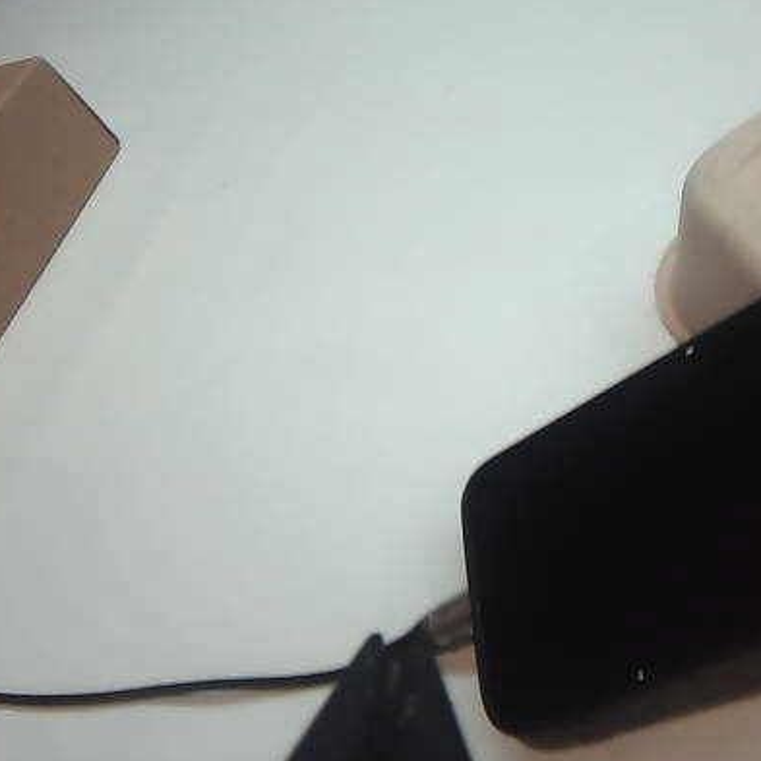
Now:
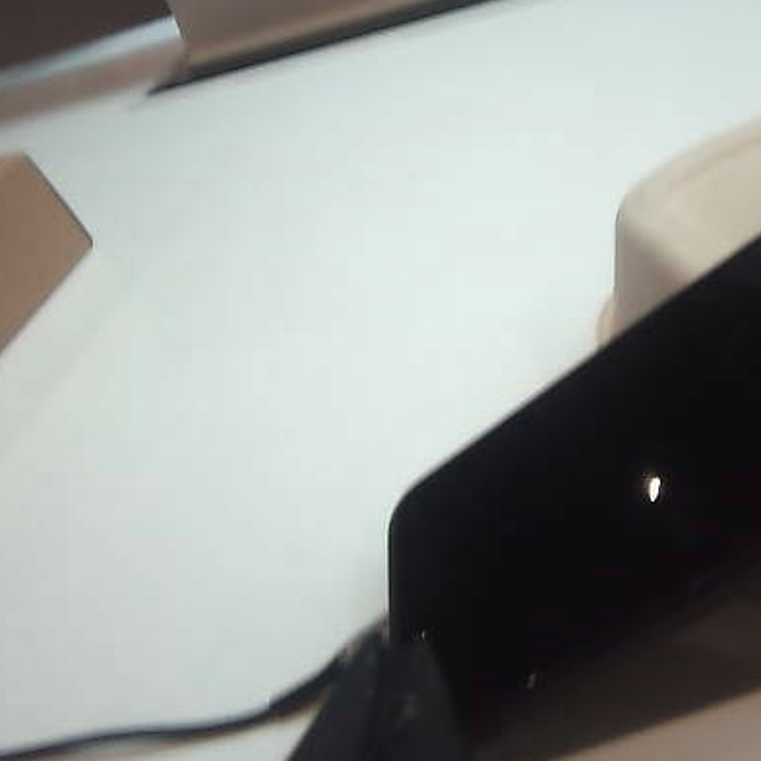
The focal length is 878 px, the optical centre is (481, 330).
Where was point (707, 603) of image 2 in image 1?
out of view
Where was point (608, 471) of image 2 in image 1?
[689, 490]
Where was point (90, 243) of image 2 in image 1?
[118, 147]
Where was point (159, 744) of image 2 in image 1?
[261, 694]
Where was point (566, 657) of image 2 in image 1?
[651, 670]
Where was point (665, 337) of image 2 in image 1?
[745, 353]
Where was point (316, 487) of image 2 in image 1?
[382, 442]
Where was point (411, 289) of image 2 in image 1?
[460, 224]
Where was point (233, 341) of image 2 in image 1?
[281, 274]
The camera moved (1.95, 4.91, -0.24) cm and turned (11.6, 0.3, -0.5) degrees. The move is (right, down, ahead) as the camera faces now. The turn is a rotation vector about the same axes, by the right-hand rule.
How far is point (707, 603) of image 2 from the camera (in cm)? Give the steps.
In image 1: out of view, so can't triangulate
Depth by eye ≈ 17.6 cm
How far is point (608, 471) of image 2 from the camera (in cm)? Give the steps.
In image 1: (689, 490)
Lens distortion: small
With the camera's turn undone = (689, 490) rotated by (-11.6, -0.3, 0.5) degrees = (694, 685)
Parallax in y = 685 - 471 = 214 px
Pixels from centre = 685 - 330 = 355 px
Depth = (focal length · move down - pixels from centre · move ahead) / parallax = (878 · 4.91 - 355 · (-0.24)) / 214 = (4310.98 - (-85.2)) / 214 = 4396.18 / 214 = 20.5 cm
